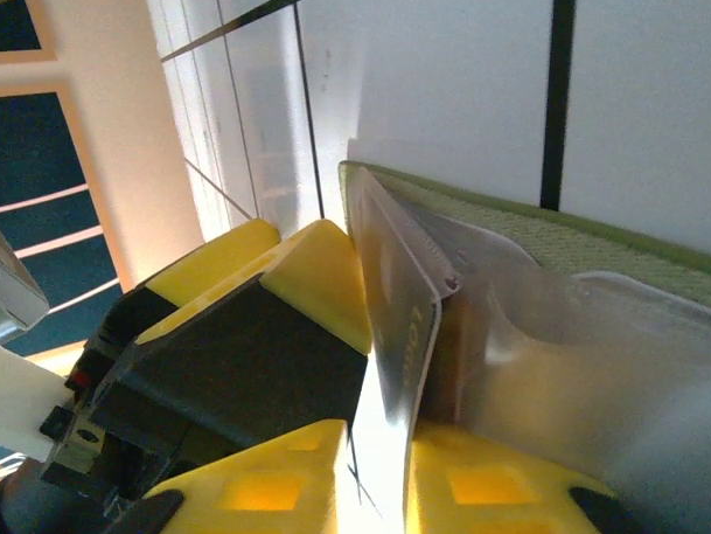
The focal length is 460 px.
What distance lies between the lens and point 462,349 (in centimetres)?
9.4

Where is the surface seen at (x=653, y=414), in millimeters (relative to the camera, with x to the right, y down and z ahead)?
(40, 20, 61)

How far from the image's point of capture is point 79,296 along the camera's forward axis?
0.59 metres

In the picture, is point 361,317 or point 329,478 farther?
point 361,317

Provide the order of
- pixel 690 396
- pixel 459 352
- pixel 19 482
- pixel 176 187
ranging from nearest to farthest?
1. pixel 690 396
2. pixel 459 352
3. pixel 19 482
4. pixel 176 187

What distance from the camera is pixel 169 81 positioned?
0.46 meters

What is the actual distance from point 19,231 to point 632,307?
651 millimetres

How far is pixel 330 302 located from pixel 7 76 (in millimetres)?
568

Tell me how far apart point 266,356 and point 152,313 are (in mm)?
126

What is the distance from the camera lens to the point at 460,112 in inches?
3.31

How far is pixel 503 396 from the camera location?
0.09 meters

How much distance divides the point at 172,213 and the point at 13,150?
0.586ft

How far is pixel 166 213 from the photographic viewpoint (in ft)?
1.98

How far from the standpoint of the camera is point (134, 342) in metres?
0.11

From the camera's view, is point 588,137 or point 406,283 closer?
point 588,137

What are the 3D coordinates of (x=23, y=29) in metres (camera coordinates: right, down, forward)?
(-0.349, -0.249, 0.488)

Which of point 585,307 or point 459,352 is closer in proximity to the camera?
point 585,307

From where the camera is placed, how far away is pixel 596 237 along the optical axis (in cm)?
6.3

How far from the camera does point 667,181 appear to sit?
5.4cm

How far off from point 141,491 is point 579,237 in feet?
0.38

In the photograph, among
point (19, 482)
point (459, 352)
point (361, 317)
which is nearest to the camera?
point (459, 352)

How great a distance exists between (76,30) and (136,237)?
24.0cm

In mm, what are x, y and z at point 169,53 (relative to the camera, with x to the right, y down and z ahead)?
(-165, -189, 409)
